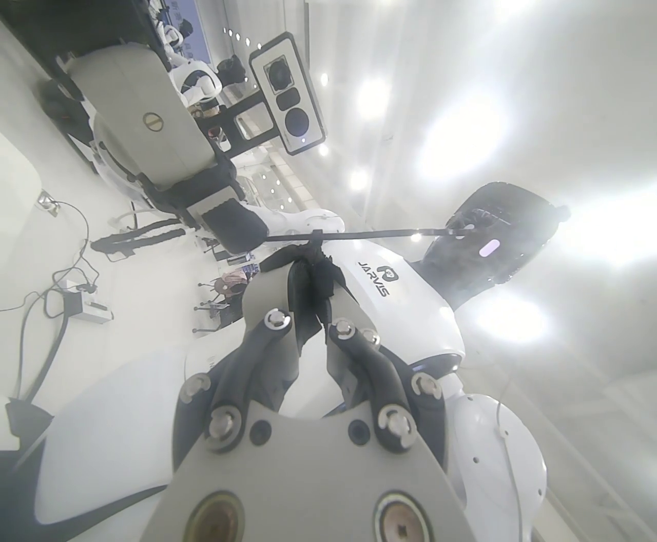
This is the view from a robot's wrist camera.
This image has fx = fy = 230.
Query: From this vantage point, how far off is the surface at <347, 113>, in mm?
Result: About 4635 mm
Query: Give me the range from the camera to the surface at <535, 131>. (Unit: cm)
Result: About 251.5 cm
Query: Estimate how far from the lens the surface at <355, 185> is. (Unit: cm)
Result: About 533.8 cm
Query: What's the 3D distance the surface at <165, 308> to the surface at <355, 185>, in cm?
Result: About 453.6 cm
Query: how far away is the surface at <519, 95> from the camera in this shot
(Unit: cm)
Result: About 253.3 cm
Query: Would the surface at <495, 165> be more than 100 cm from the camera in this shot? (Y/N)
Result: Y
